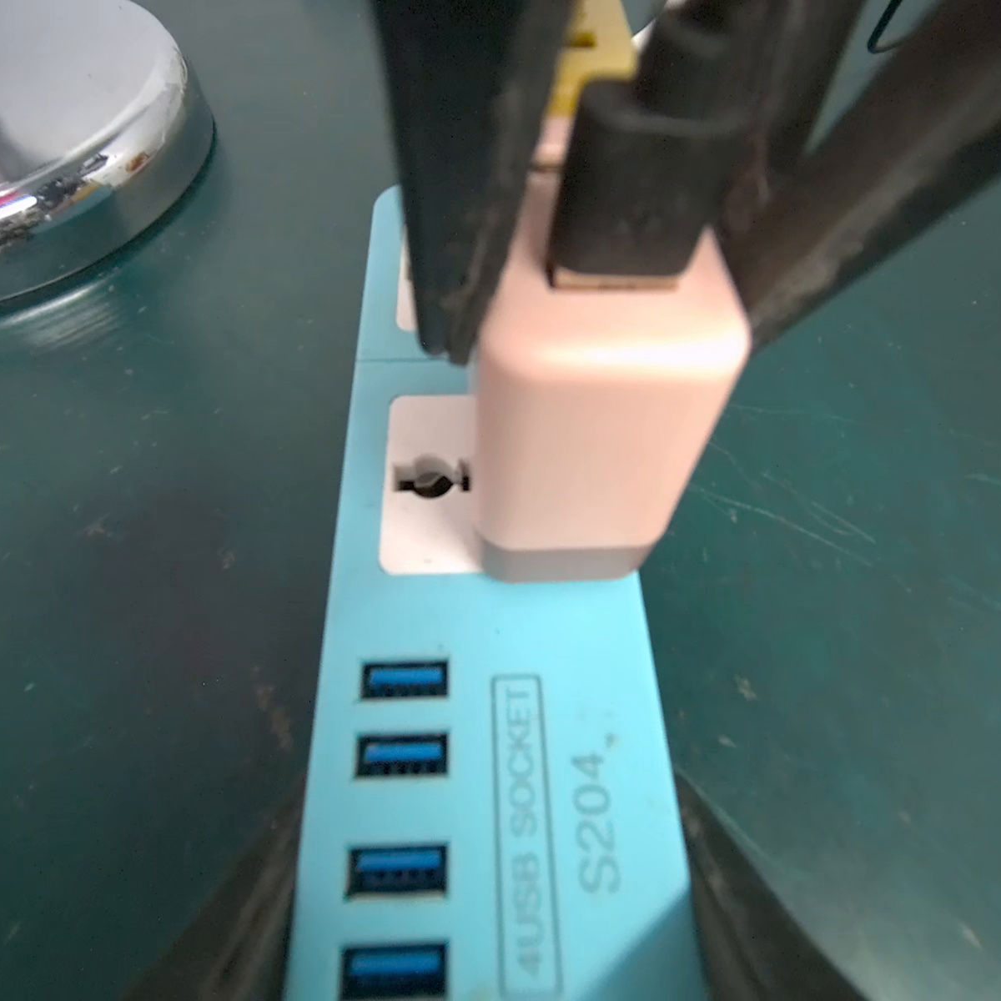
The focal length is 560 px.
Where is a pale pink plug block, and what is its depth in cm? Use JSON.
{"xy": [606, 369], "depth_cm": 5.7}
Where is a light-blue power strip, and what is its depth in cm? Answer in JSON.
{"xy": [495, 857], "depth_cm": 6.9}
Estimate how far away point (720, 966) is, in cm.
6.4
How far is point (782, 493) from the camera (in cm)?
12.5
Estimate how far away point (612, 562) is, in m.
0.083
